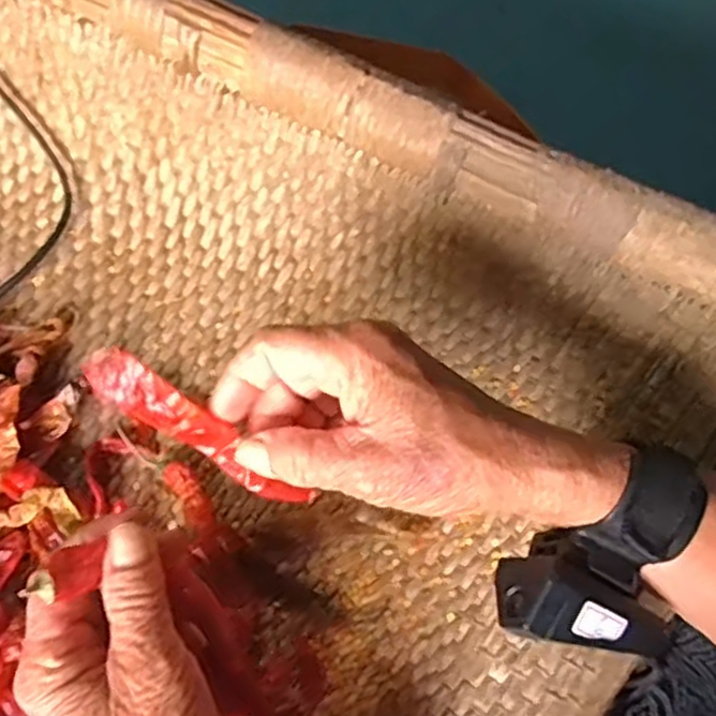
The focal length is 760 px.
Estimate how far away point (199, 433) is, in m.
0.29
